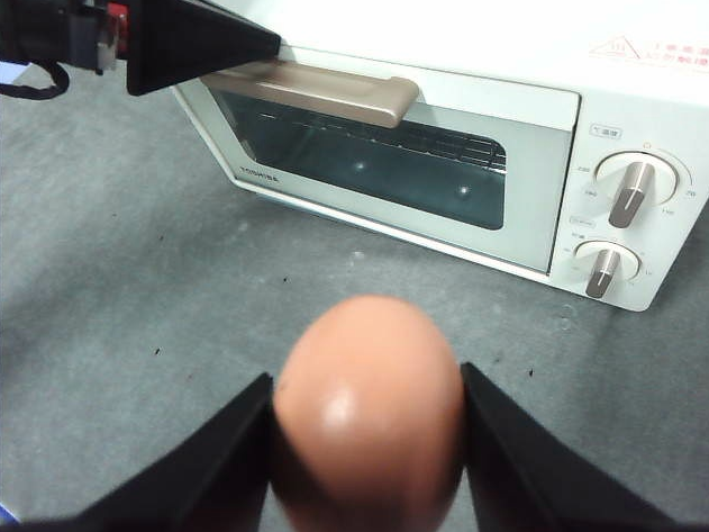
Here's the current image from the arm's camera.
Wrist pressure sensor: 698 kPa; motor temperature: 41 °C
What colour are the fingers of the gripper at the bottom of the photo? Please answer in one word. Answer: Black
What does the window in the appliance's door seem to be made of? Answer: It seems to be made of glass.
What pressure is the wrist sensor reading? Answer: The wrist pressure sensor reads 698 kPa.
Could you tell me how far apart the egg @ (x=366, y=405) and pixel (x=336, y=342) really are? (Unit: millimetres) Tell me briefly. Answer: Straight line: 15mm.
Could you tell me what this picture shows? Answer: A gripper holds a brown, egg-shaped object above a grey surface, while another black gripper is at the door handle of a toaster oven.
